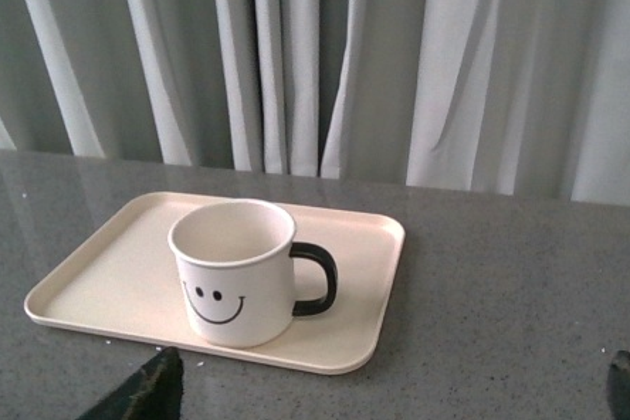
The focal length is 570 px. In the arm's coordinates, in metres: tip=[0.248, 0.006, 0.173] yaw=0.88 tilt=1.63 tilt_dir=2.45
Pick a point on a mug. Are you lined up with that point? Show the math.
Mug: at (233, 247)
Where the gripper would land if lowered vertically: below the image
Offset right in the image ≈ -0.110 m
Offset up in the image ≈ 0.341 m
Image right, in the arm's axes = (cos(yaw), sin(yaw)) = (cos(0.88), sin(0.88)) = (0.637, 0.771)
Image up, in the arm's axes = (-sin(yaw), cos(yaw)) = (-0.771, 0.637)
Move = offset right * image right + offset up * image up = -0.110 * (0.637, 0.771) + 0.341 * (-0.771, 0.637) = (-0.333, 0.132) m
Target = tip + move = (0.248, 0.006) + (-0.333, 0.132) = (-0.085, 0.138) m
Distance to move = sqrt((-0.333)^2 + 0.132^2) = 0.358 m
Lined up (within 0.02 m)? 0.358 >= 0.02, so no
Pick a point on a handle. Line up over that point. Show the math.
Handle: at (302, 250)
Where the gripper would land if lowered vertically: below the image
Offset right in the image ≈ -0.048 m
Offset up in the image ≈ 0.298 m
Image right, in the arm's axes = (cos(yaw), sin(yaw)) = (cos(0.88), sin(0.88)) = (0.637, 0.771)
Image up, in the arm's axes = (-sin(yaw), cos(yaw)) = (-0.771, 0.637)
Move = offset right * image right + offset up * image up = -0.048 * (0.637, 0.771) + 0.298 * (-0.771, 0.637) = (-0.260, 0.153) m
Target = tip + move = (0.248, 0.006) + (-0.260, 0.153) = (-0.012, 0.159) m
Distance to move = sqrt((-0.260)^2 + 0.153^2) = 0.302 m
Lined up before the move (within 0.02 m)? 0.302 >= 0.02, so no
